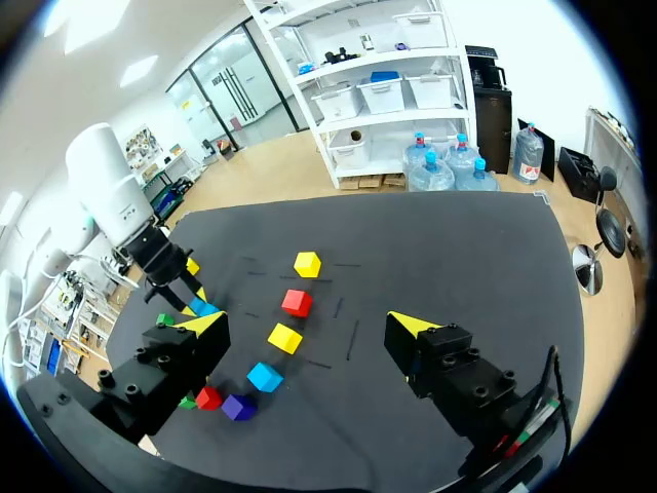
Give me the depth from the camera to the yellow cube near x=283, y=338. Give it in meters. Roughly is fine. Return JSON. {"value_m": 0.27}
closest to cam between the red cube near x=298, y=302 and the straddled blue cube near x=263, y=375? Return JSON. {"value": "straddled blue cube"}
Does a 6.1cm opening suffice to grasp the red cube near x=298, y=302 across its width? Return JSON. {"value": true}
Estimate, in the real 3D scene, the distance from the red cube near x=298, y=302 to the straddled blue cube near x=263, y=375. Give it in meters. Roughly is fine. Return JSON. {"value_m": 0.12}
